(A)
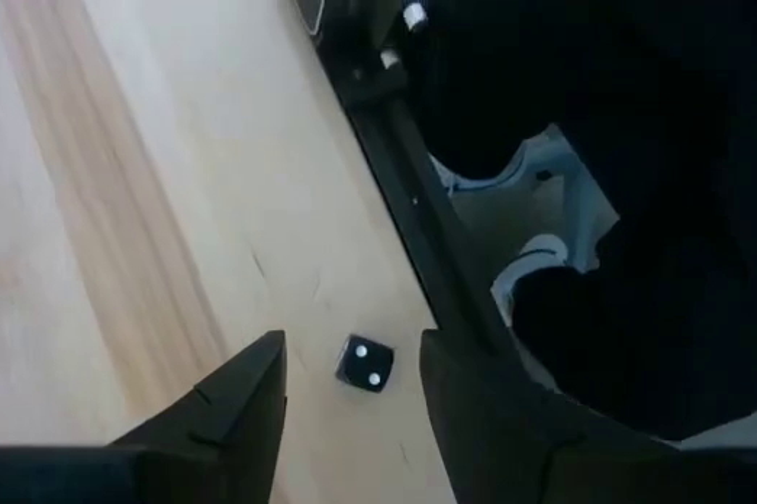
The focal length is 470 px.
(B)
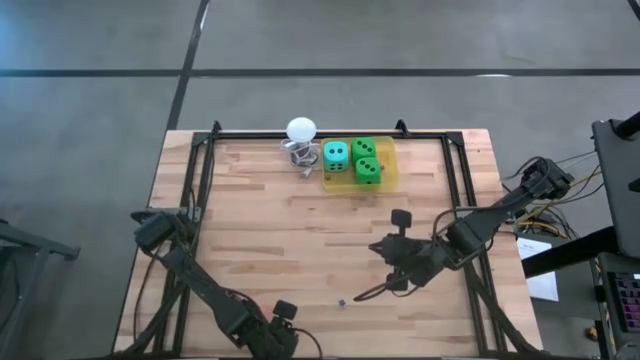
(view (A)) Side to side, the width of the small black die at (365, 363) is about 15 mm.
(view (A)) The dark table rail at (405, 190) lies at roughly 149 mm from the camera.
